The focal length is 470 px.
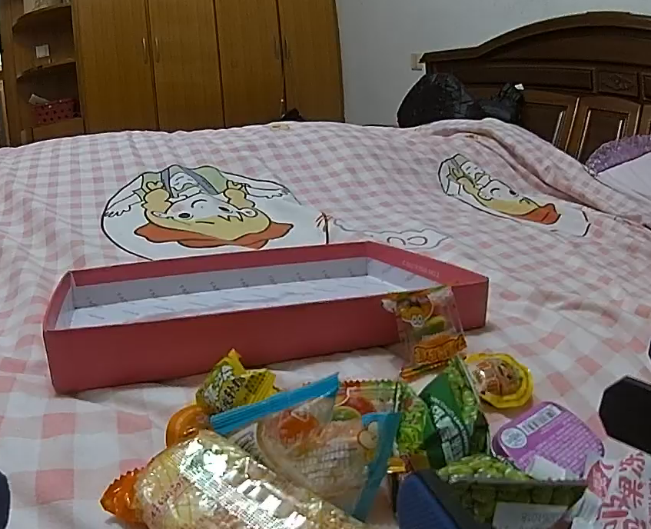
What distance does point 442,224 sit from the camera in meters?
0.646

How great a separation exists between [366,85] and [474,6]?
3.474 feet

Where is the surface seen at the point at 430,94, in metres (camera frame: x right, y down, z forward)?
(0.367, -0.557, 1.468)

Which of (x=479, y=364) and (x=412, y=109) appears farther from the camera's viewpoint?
(x=412, y=109)

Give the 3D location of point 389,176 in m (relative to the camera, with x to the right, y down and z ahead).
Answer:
(0.115, -0.153, 0.809)

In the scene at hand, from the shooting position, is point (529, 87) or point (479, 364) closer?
point (479, 364)

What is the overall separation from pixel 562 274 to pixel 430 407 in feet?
1.260

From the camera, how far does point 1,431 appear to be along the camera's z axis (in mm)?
157

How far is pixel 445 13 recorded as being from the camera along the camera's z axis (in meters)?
2.012

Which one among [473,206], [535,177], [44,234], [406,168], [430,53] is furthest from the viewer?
[430,53]

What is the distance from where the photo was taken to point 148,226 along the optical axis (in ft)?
1.779

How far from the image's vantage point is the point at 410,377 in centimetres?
24.9

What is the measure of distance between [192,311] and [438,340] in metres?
0.180

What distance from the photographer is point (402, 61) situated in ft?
7.917

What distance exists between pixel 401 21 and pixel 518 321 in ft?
7.968

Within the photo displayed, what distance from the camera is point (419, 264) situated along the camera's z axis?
0.394 meters

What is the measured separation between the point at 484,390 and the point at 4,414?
0.778 feet

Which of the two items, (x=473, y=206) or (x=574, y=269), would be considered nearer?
(x=574, y=269)

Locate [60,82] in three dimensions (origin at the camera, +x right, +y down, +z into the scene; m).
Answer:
(-1.607, -1.252, 2.541)

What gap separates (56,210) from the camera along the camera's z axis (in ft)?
1.803

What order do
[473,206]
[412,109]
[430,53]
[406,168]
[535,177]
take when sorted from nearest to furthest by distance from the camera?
[473,206]
[406,168]
[535,177]
[412,109]
[430,53]

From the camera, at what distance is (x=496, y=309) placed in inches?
14.63

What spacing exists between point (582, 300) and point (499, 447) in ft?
0.824
